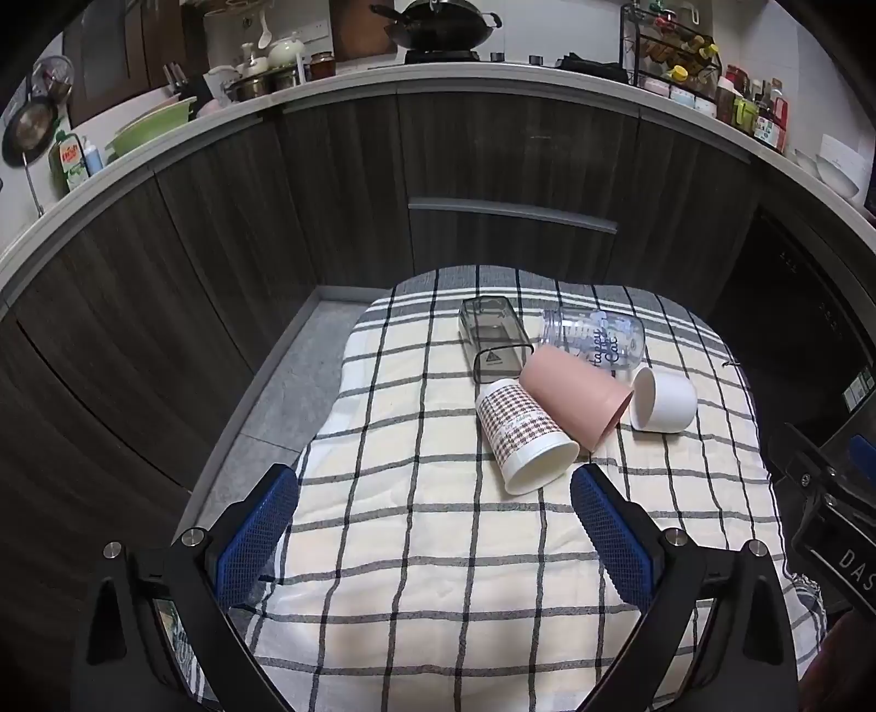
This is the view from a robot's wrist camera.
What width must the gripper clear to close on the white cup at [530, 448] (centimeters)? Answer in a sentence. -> To grasp the white cup at [530, 448], the gripper must open about 5.8 centimeters.
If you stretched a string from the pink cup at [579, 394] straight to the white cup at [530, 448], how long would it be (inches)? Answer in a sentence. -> A straight line from the pink cup at [579, 394] to the white cup at [530, 448] would be 3.2 inches long.
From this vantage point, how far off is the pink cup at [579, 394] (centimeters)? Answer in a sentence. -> From where the picture was taken, the pink cup at [579, 394] is about 29.3 centimeters away.
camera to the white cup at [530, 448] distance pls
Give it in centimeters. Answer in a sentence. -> The white cup at [530, 448] sits 25.6 centimeters from the camera.
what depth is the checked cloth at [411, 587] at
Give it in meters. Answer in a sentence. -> Looking through the camera, the checked cloth at [411, 587] is about 0.243 meters away.
